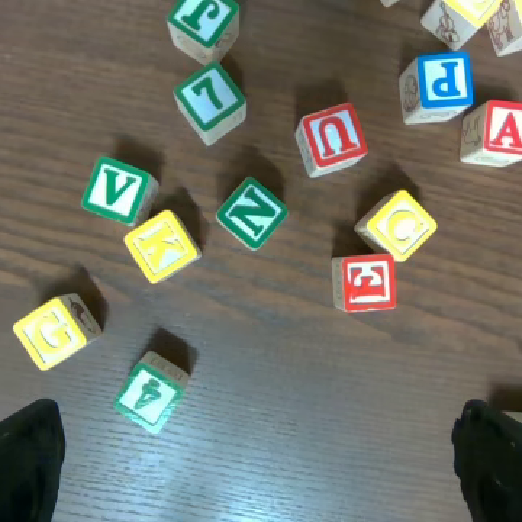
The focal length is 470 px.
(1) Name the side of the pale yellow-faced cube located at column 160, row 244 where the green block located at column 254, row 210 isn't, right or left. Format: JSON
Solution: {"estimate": "left"}
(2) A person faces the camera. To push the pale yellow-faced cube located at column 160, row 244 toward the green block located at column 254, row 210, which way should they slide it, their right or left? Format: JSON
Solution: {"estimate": "left"}
